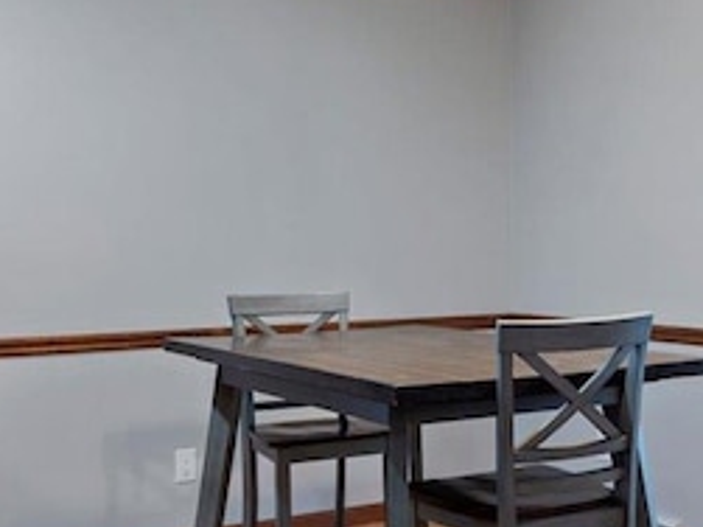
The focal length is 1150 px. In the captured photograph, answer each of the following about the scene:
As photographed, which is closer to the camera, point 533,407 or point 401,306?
point 533,407

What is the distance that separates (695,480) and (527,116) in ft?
5.77

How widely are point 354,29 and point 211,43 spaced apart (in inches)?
24.6

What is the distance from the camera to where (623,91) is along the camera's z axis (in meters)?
4.41

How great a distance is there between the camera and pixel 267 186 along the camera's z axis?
4552 millimetres

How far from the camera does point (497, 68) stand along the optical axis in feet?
16.6

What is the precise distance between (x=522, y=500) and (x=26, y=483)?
2.27 meters

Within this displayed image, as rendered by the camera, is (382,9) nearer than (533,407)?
No

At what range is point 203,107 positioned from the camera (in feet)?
14.5

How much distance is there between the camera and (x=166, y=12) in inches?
172

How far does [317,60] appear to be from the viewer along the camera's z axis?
15.3 feet

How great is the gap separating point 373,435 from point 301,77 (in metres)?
1.69

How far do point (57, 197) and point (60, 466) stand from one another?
0.94 m

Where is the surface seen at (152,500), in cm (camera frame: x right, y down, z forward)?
(-72, 87, 435)

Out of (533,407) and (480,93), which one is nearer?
(533,407)

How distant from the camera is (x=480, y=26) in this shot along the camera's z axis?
5.02 metres

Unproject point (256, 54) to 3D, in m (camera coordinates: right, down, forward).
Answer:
(-0.36, -0.81, 4.53)

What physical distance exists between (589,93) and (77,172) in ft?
6.53

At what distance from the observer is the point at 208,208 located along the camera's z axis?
4.44m

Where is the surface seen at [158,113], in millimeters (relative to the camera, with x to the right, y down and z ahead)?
(-698, -550, 4344)

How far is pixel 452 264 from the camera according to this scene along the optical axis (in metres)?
4.96
